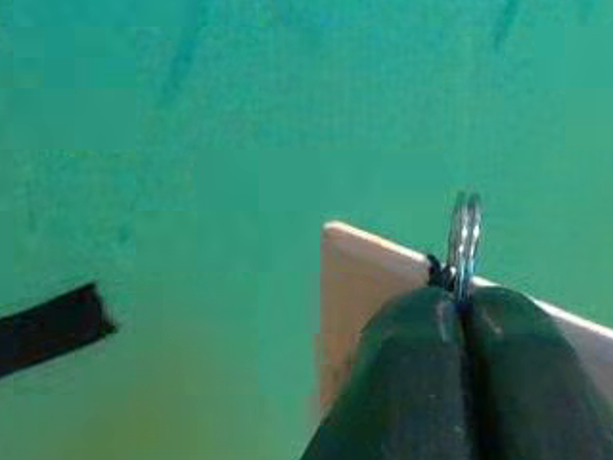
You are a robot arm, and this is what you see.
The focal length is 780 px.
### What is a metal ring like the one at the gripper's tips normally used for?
It is normally used to hold keys, tags or other small items together.

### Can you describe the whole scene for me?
A pair of dark gripper fingers reaches in from the bottom right, over a blue-green surface. At their tips are a shiny metal ring and a pale, flat piece with straight edges. A black strip comes in from the left side.

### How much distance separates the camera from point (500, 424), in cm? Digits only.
7

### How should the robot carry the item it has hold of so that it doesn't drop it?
Keep a steady grip near the metal ring and move slowly so the flat piece doesn't swing or slip.

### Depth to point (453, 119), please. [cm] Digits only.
22

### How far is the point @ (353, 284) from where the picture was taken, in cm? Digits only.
12

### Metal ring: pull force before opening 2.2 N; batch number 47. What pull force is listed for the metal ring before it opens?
2.2 N

